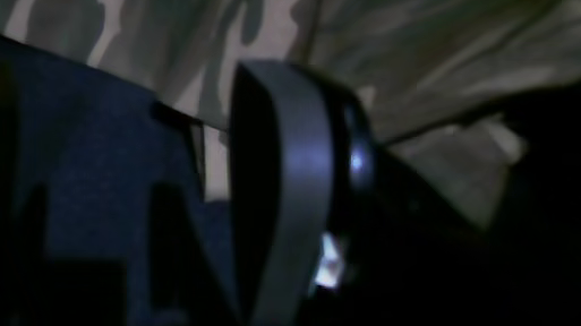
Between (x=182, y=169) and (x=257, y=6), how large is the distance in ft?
0.224

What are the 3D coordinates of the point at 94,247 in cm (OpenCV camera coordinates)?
(-7.2, 3.2, 22.0)

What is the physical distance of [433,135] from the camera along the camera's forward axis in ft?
0.700

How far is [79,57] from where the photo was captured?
24.8 centimetres

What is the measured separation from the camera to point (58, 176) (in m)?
0.231

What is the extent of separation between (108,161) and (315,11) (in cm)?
9.7

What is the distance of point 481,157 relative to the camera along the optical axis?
0.213 meters

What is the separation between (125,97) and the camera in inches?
9.60

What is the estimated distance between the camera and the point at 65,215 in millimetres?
225

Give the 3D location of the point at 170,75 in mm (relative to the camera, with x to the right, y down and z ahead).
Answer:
(-48, -35, 242)

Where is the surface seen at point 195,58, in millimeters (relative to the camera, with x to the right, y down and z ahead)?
(-37, -41, 237)

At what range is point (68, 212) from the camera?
225mm

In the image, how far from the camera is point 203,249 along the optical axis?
221mm

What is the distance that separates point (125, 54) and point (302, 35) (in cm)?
7.4

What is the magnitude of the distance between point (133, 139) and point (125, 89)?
2.3cm

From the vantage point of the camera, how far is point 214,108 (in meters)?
0.229

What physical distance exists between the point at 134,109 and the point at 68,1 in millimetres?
63

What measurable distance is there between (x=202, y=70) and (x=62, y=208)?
0.076 m
